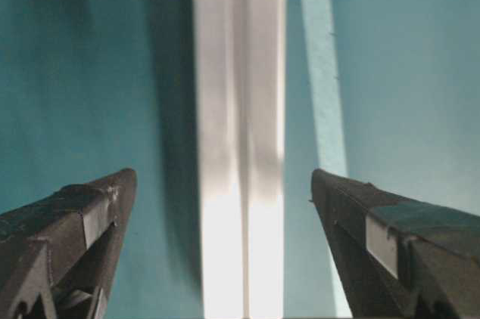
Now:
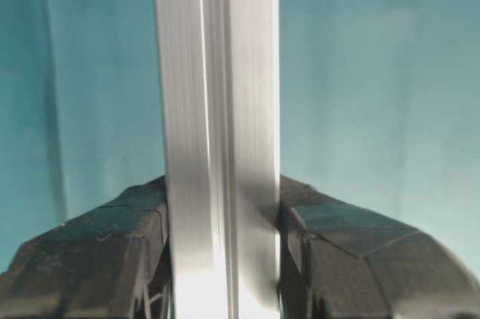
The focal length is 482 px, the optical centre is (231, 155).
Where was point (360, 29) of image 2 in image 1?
out of view
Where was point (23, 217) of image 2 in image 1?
out of view
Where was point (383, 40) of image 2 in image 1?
out of view
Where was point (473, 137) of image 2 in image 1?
out of view
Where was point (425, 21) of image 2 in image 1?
out of view
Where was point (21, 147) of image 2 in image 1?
out of view
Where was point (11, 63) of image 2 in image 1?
out of view
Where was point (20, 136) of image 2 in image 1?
out of view
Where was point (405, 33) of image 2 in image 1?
out of view
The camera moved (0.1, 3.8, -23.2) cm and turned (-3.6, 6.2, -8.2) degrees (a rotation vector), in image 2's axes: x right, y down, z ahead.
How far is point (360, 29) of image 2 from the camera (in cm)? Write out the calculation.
Same point in image 1: out of view, so can't triangulate
Depth by eye ~ 45.0 cm
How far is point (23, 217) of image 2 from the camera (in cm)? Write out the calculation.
Same point in image 1: out of view, so can't triangulate
Depth by eye ~ 48.8 cm
